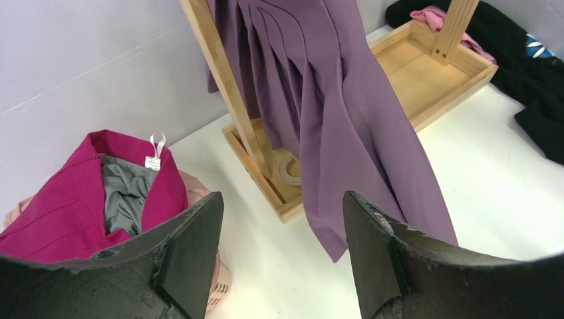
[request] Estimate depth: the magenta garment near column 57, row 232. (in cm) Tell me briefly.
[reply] In camera coordinates, the magenta garment near column 57, row 232 has a depth of 35.9cm.
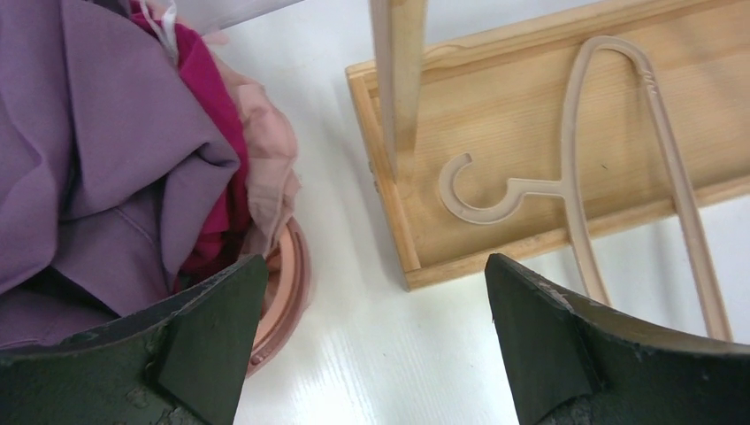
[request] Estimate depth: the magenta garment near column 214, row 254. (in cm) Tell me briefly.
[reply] In camera coordinates, the magenta garment near column 214, row 254 has a depth of 25.3cm.
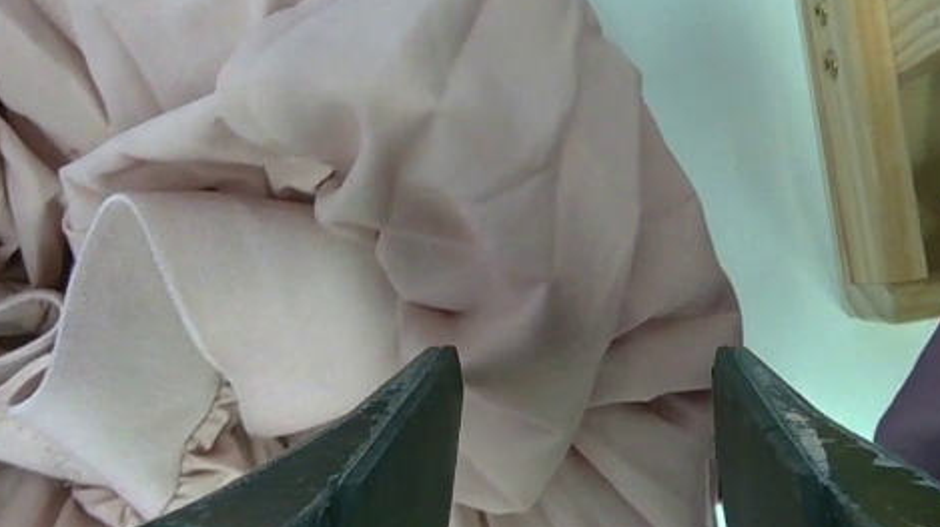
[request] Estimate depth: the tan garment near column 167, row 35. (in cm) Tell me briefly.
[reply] In camera coordinates, the tan garment near column 167, row 35 has a depth of 17.3cm.
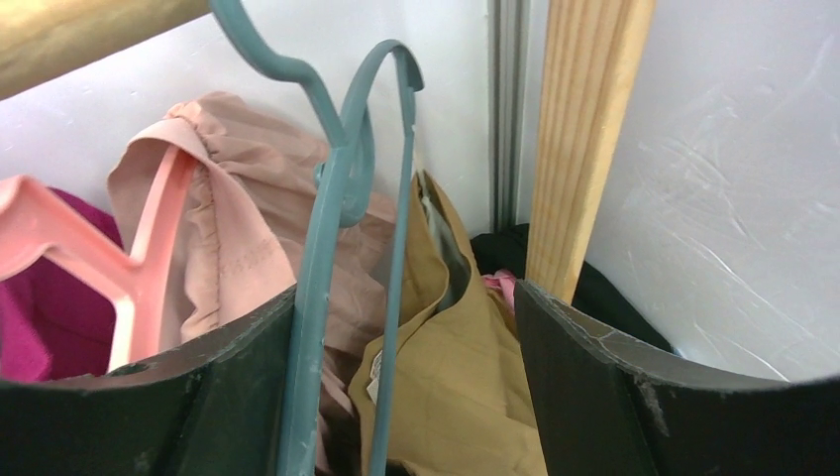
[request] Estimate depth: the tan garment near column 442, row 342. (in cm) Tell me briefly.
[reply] In camera coordinates, the tan garment near column 442, row 342 has a depth of 35.1cm.
